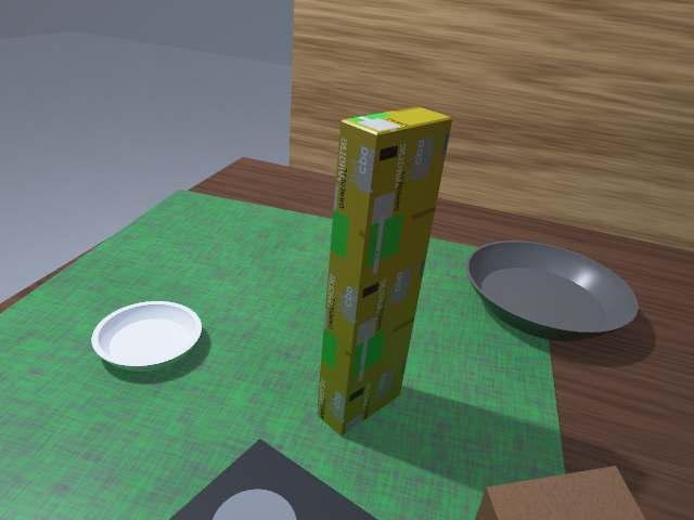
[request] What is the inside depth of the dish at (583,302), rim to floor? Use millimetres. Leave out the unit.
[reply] 18
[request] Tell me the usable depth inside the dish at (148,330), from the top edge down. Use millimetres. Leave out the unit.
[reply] 9
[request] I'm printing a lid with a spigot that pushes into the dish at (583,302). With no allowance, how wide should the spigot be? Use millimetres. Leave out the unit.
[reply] 124
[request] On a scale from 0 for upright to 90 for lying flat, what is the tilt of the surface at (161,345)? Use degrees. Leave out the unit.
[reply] 90
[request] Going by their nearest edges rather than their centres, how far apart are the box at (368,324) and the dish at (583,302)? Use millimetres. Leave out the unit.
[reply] 101
